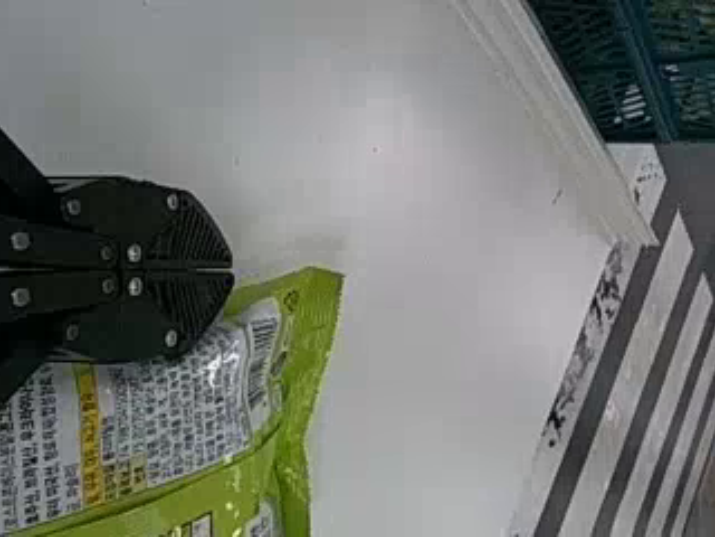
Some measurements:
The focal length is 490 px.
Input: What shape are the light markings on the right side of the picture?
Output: They are long, narrow stripes.
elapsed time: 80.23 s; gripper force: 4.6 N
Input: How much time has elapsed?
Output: The elapsed time is 80.23 s.
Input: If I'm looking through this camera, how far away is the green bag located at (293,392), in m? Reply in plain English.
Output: The z-distance from the camera to the green bag located at (293,392) is 0.242 m.
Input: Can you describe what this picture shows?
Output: A black robot gripper is over a green and white printed packet on a white surface, with a striped area and a dark teal openwork object off to the right.
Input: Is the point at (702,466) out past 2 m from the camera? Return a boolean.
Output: True
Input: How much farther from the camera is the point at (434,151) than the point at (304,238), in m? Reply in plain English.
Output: The point at (434,151) sits deeper in the scene than the point at (304,238), by 0.048 m.
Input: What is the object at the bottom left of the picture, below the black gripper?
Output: A green plastic snack-style packet
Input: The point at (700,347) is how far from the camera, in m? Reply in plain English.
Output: The point at (700,347) is at a depth of 3.806 m.
